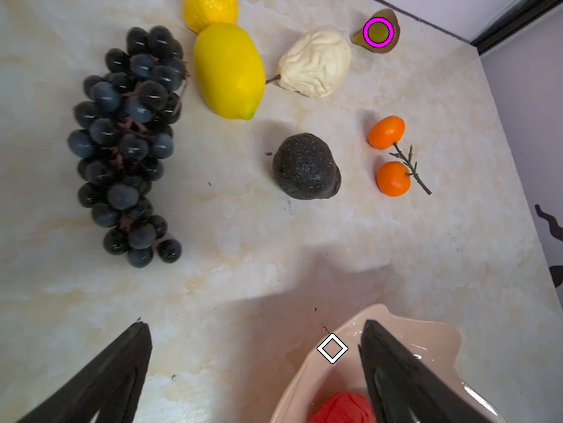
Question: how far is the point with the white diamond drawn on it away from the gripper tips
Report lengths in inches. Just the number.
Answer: 5.2

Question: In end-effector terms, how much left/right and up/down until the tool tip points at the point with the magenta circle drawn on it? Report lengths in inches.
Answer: 7.3 right; 5.4 up

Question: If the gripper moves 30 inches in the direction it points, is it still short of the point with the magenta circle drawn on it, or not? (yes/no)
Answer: No

